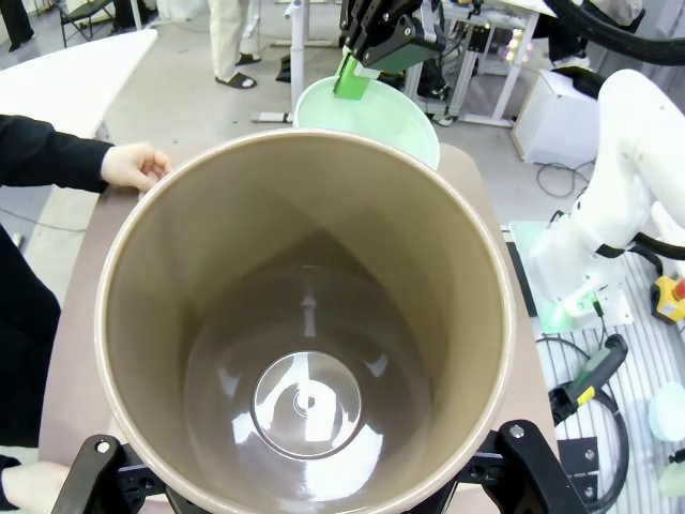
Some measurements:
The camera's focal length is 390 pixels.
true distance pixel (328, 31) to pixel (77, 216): 232.6 centimetres
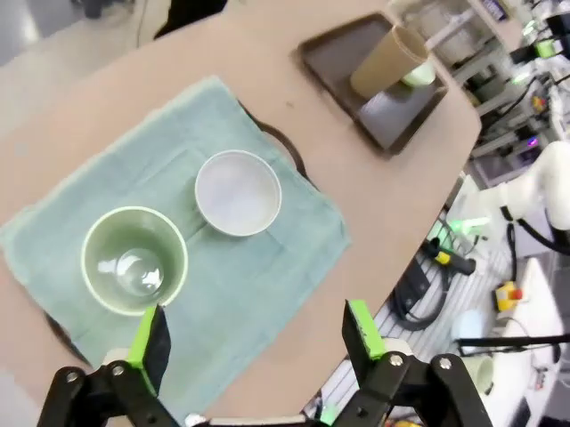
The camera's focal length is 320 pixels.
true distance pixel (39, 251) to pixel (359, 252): 47.7 centimetres
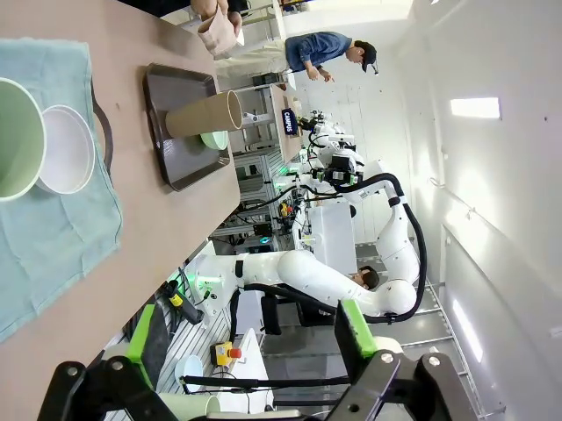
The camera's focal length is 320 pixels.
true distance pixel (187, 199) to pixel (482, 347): 341.8 centimetres
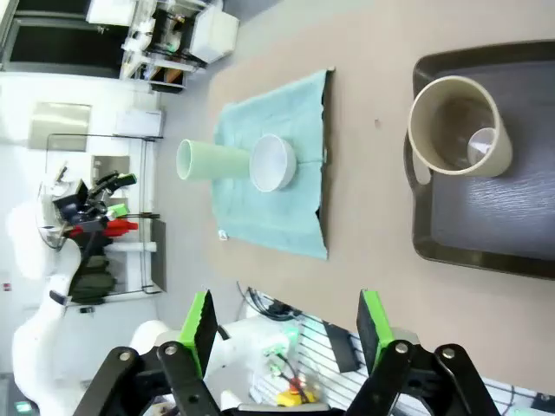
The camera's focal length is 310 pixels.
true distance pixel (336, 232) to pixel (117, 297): 402.9 centimetres
